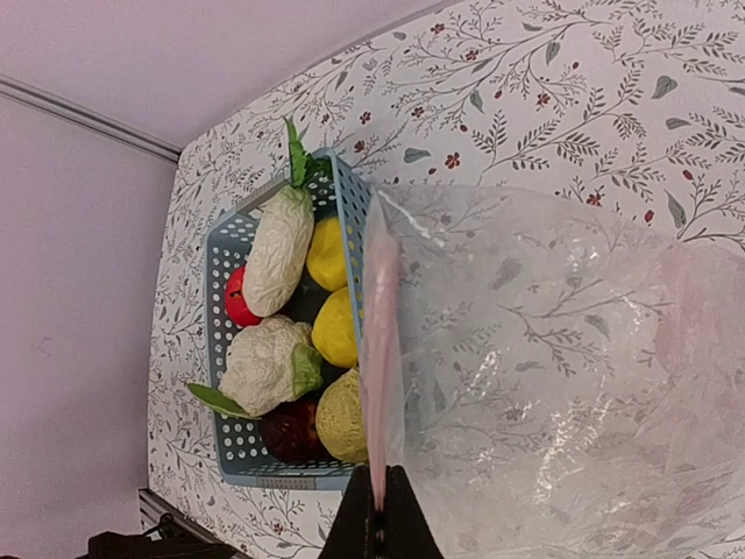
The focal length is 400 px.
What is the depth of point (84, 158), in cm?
63.0
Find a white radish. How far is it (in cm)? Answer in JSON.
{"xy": [279, 250], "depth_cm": 34.1}
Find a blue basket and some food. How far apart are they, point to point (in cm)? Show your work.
Blue basket: at (233, 448), depth ≈ 37.4 cm
Food: at (335, 328), depth ≈ 32.6 cm
Offset in the image plane ≈ 18.1 cm
Depth offset = 37.4 − 32.6 = 4.8 cm
Total distance = √(offset in the image plane² + depth offset²) = √(18.1² + 4.8²) = 18.7 cm
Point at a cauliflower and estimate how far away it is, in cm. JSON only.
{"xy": [265, 363], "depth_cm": 33.5}
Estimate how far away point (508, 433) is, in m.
0.289
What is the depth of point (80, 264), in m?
0.617
